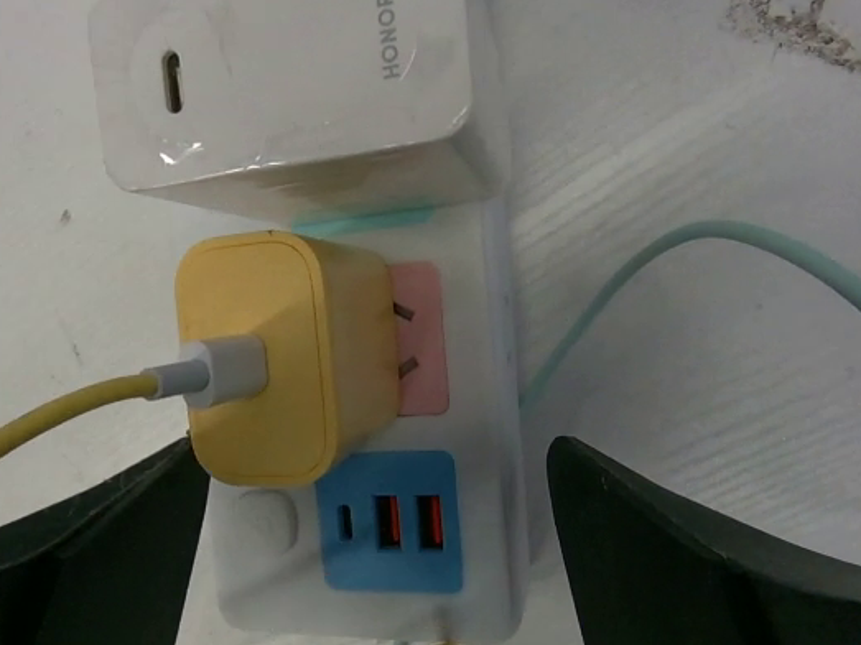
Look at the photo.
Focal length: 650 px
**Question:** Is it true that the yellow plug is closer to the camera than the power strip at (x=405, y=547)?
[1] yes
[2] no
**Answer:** [1]

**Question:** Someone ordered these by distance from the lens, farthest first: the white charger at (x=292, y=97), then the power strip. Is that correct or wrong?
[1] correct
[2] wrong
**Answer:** [2]

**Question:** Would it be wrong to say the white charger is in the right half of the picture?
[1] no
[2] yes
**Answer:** [2]

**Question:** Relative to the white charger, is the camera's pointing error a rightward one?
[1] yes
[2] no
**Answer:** [1]

